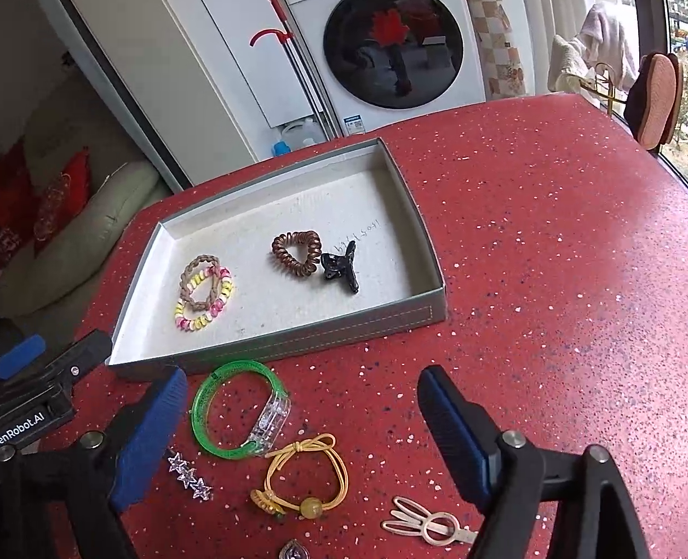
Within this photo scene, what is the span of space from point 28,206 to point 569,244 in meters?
2.15

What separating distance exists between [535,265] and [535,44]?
3.734 feet

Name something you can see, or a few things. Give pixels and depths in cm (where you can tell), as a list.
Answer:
- cream open-work clip (424, 523): 14.3 cm
- yellow cord tie (304, 477)
- green plastic bangle (223, 408)
- silver star clip (189, 474): 19.1 cm

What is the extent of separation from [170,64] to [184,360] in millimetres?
923

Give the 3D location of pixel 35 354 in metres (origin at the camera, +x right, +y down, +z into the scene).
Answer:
(-0.244, 0.062, 0.181)

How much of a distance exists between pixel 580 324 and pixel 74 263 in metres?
1.21

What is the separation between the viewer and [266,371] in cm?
22.4

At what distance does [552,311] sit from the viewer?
7.95 inches

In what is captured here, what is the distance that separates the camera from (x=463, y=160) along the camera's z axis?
0.33m

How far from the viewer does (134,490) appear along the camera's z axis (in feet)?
0.19

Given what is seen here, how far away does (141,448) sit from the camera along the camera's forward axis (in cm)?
6.8

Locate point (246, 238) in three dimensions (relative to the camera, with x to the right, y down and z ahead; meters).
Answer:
(-0.104, -0.045, 0.350)

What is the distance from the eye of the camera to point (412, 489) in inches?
6.38

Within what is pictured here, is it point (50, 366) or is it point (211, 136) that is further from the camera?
point (211, 136)

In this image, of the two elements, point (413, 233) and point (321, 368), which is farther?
point (413, 233)

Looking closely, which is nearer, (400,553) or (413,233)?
(400,553)

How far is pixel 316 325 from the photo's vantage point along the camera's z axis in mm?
212

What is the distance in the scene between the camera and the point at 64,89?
98.2 centimetres
